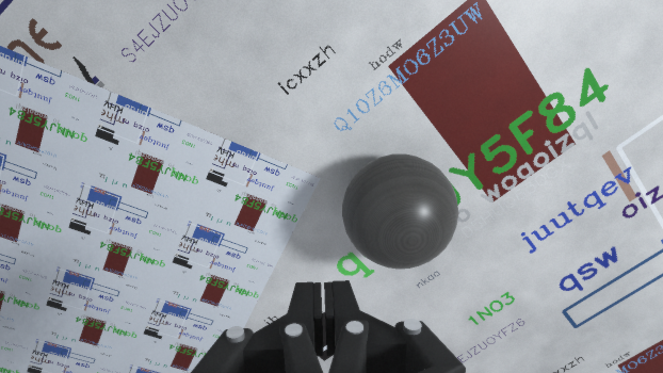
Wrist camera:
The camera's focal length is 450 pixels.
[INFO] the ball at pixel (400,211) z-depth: 23.2 cm
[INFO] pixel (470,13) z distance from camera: 25.4 cm
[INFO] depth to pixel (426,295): 33.6 cm
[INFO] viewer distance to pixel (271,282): 32.1 cm
